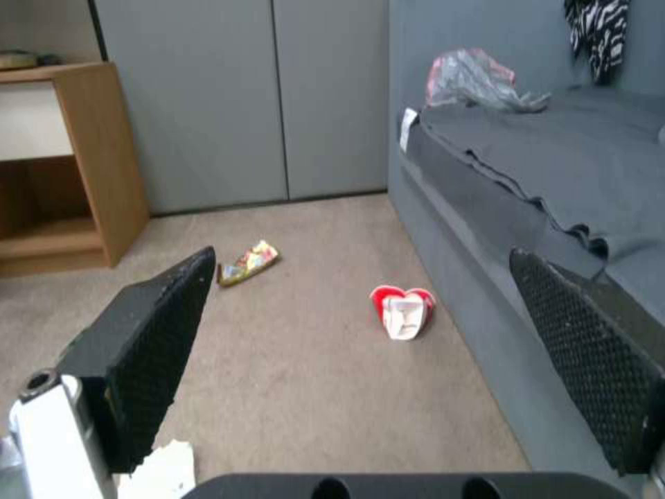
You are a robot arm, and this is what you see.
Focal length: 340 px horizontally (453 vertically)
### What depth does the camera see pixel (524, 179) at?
0.51 metres.

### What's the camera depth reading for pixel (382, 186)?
1.52 metres.

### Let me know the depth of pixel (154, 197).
1.44 metres.

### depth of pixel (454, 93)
0.95 metres.

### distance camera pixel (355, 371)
0.73 metres.

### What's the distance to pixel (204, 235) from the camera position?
1.28 metres.

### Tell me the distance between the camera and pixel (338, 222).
1.30 metres.

